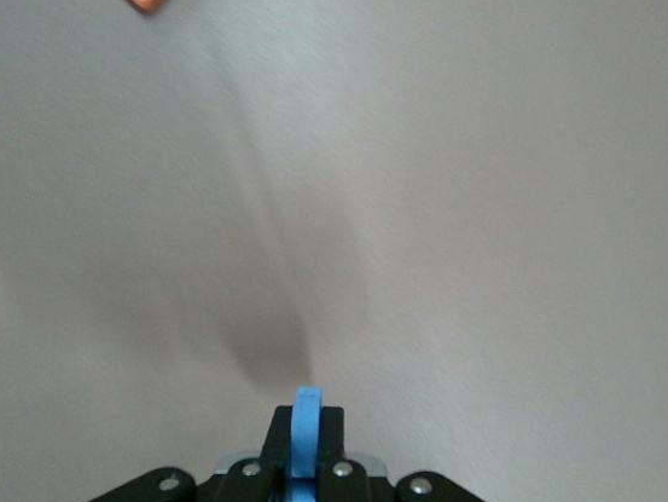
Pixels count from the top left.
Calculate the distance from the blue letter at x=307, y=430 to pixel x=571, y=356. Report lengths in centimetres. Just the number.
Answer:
12.3
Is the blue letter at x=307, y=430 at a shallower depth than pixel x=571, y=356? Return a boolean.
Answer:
True
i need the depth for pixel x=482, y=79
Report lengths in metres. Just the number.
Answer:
0.179
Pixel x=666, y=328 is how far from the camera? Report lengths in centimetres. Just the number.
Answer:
19.5
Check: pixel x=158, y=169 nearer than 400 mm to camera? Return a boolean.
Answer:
True
